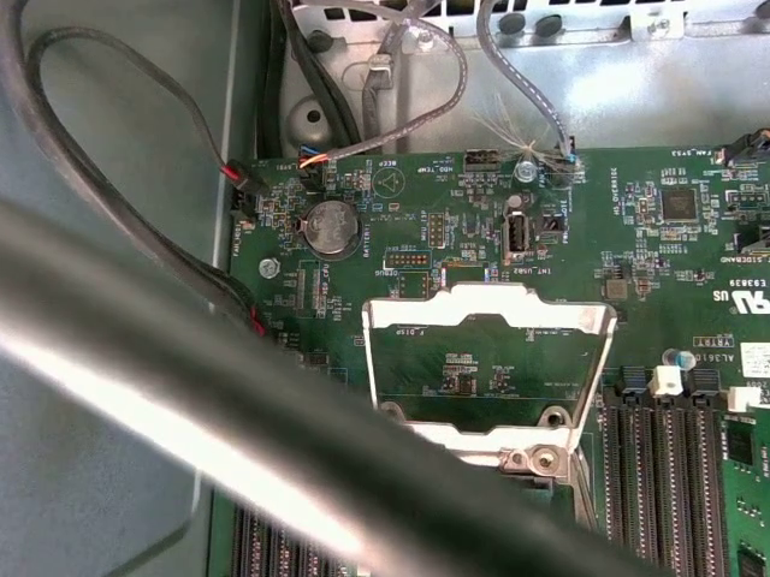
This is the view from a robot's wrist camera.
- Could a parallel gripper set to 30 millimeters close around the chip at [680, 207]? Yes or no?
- Yes
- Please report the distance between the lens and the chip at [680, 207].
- Roughly 165 millimeters
